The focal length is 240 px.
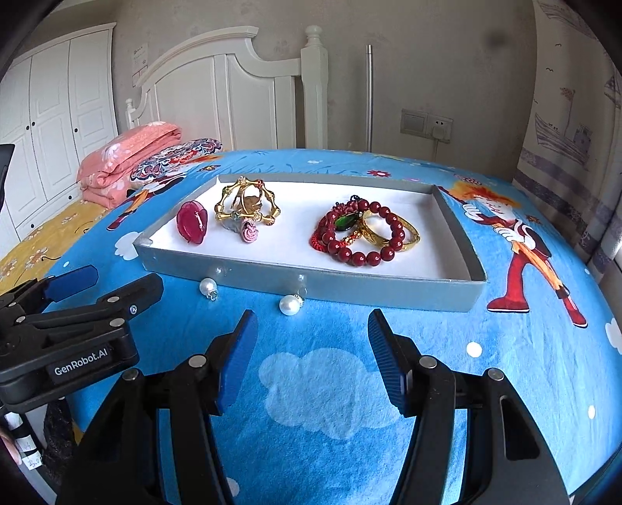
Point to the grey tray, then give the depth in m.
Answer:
(389, 289), 0.149 m

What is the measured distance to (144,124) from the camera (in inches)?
45.05

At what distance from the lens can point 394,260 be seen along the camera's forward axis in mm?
199

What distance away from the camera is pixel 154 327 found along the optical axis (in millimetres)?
149

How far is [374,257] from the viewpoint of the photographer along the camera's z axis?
18.5cm

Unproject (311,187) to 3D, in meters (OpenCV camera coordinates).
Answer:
(-0.002, -0.088, 0.292)

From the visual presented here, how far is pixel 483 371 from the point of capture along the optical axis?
11.3 cm

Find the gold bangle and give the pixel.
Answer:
(408, 233)

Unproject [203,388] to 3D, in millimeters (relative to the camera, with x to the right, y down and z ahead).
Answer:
(-35, 43, 63)

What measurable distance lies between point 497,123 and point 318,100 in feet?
2.045

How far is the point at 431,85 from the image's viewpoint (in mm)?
557

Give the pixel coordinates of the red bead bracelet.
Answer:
[373, 255]

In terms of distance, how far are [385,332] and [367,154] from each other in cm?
45.1

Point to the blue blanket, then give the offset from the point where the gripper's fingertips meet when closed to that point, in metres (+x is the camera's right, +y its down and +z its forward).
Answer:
(331,389), offset (0.009, 0.037, -0.010)

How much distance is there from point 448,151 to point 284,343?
817 millimetres

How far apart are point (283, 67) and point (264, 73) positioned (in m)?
0.087

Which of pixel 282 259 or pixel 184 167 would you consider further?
pixel 184 167

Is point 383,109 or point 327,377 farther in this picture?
point 383,109

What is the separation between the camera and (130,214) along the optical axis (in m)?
0.313

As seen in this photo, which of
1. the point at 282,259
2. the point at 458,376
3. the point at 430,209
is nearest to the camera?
the point at 458,376

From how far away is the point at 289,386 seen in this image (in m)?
0.121
